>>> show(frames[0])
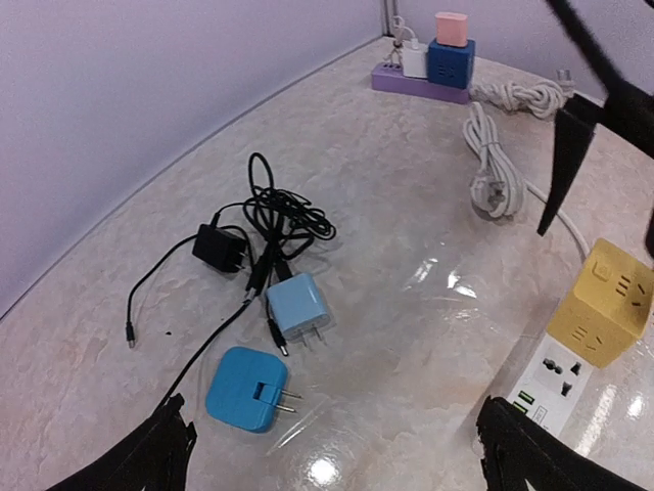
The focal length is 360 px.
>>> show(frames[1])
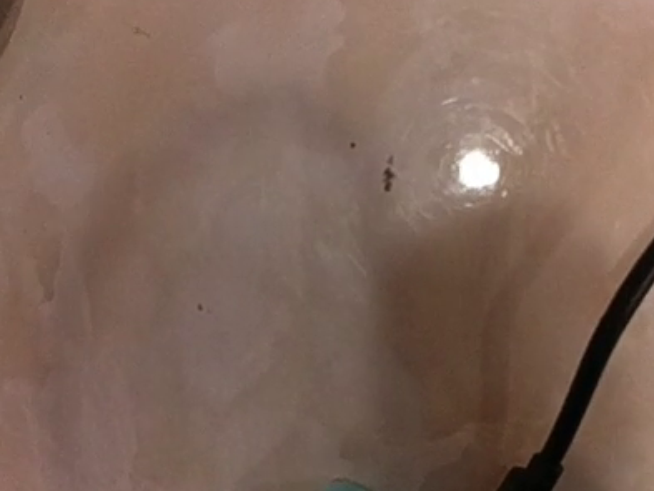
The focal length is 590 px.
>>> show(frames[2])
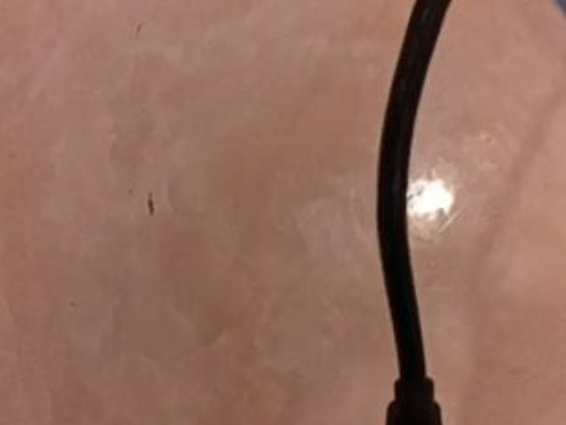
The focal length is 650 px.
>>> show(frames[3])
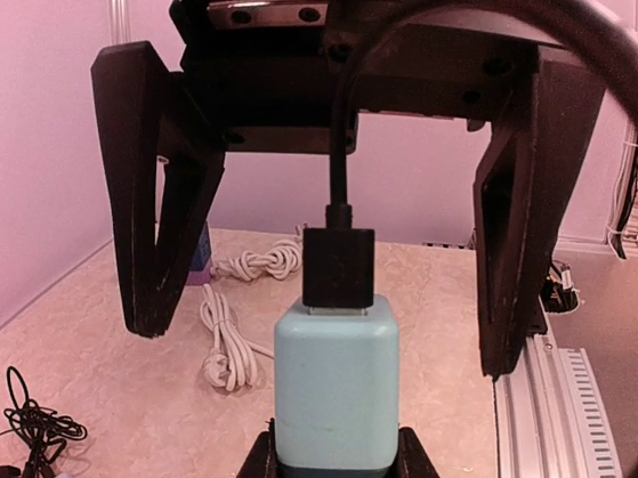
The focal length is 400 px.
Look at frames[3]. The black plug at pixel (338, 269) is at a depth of 8 cm.
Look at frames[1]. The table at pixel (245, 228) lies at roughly 11 cm from the camera.
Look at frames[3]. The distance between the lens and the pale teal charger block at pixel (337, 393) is 7 cm.
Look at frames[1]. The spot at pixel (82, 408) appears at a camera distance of 12 cm.
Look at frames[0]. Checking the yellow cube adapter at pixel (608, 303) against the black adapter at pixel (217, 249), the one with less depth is the yellow cube adapter.
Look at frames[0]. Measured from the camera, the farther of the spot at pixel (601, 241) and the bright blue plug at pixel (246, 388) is the bright blue plug at pixel (246, 388).
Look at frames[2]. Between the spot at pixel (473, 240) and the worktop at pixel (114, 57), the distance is 13 cm.
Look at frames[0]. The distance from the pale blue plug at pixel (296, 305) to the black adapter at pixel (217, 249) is 11 cm.
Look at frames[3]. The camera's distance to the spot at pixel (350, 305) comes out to 8 cm.
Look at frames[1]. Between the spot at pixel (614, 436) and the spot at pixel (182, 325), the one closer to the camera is the spot at pixel (614, 436).
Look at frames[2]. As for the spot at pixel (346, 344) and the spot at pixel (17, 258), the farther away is the spot at pixel (17, 258).
